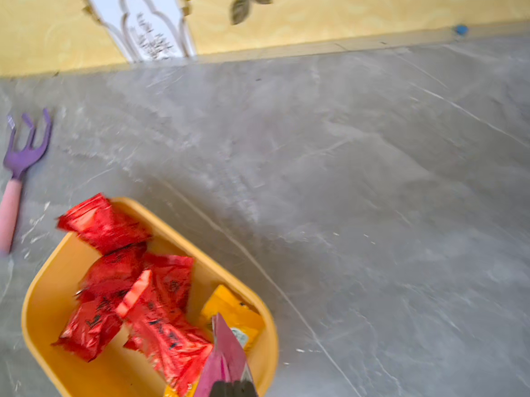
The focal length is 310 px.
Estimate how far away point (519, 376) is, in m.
0.247
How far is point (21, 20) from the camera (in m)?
0.464
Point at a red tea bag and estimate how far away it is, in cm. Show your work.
Pixel: (94, 219)
Opposite edges: (91, 245), (118, 209)
Size in pixels = √((118 − 91)² + (245 − 209)²) = 45 px
True size ≈ 4.5 cm
Depth = focal length × true size ÷ size in pixels = 310 × 4.5 ÷ 45 = 31.0 cm
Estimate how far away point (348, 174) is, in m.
0.338
